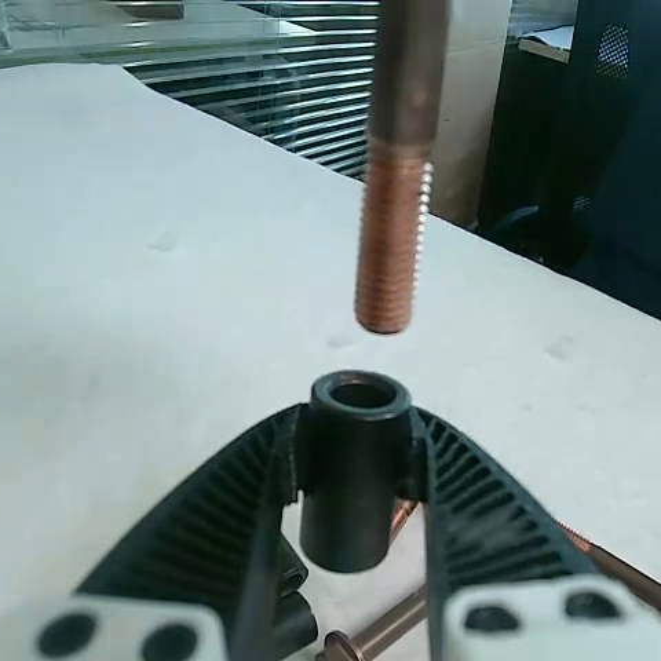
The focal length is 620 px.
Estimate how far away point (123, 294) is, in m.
0.37
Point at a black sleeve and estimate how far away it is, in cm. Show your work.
Position in the image: (354, 470)
Edge pixels: (318, 565), (378, 374)
Apparent span = sqrt((378 - 318)^2 + (565 - 374)^2) = 200 px
True span ≈ 4.3 cm
Distance = focal length * true span / apparent span = 620 * 4.3 / 200 = 13.3 cm
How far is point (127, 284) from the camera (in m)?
0.38
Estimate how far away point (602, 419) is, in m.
0.35
